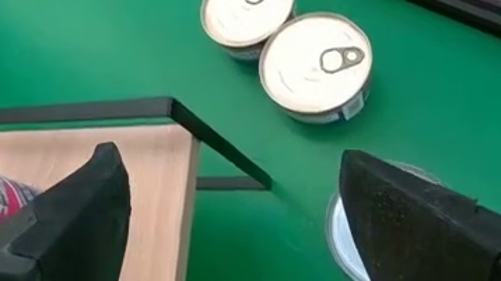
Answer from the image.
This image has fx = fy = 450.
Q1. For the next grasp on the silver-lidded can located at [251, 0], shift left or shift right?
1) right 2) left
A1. 1) right

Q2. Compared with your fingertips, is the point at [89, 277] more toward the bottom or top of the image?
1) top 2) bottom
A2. 2) bottom

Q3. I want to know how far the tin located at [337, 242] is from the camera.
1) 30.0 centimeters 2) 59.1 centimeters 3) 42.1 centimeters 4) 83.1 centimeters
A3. 1) 30.0 centimeters

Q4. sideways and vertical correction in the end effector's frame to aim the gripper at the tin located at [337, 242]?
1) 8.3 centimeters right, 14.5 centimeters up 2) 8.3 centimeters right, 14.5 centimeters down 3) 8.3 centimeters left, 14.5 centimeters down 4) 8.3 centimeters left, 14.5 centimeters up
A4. 2) 8.3 centimeters right, 14.5 centimeters down

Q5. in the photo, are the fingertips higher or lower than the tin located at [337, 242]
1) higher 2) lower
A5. 1) higher

